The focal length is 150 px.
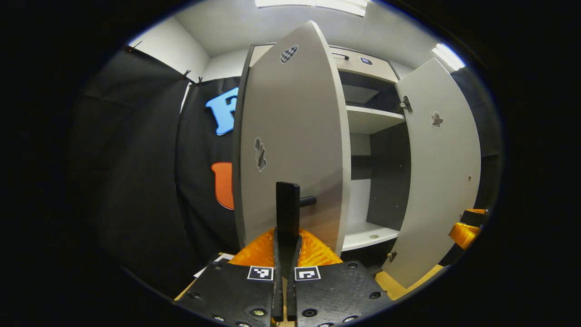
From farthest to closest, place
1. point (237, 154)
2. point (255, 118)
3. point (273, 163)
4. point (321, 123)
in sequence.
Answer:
point (237, 154) → point (255, 118) → point (273, 163) → point (321, 123)

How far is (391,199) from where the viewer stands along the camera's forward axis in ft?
1.429

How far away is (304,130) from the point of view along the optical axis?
15.8 cm

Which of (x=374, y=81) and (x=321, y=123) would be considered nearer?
(x=321, y=123)

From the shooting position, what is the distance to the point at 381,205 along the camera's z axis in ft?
1.651

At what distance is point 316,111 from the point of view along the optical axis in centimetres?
14.4

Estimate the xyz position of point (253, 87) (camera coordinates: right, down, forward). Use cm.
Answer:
(-8.0, -19.5, 27.0)

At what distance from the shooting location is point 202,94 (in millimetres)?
718

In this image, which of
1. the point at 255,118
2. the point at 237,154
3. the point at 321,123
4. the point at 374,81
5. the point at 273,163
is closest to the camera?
the point at 321,123

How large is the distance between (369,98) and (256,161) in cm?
56.3

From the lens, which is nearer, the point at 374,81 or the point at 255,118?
the point at 255,118

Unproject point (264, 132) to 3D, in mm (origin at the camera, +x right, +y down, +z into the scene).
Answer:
(-40, -60, 224)

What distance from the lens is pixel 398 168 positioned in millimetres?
401

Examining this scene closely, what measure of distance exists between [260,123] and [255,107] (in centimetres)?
5.1

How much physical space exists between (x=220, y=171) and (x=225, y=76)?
0.760 meters

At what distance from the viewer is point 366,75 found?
319 mm

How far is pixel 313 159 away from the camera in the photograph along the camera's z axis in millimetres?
148

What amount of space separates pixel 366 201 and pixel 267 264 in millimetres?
662

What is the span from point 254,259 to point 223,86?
103.8 cm

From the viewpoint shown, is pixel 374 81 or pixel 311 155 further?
pixel 374 81

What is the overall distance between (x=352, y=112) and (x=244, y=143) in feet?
0.929

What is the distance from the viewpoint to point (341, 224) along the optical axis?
0.398ft

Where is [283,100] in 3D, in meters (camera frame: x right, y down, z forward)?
(-0.008, -0.105, 0.188)
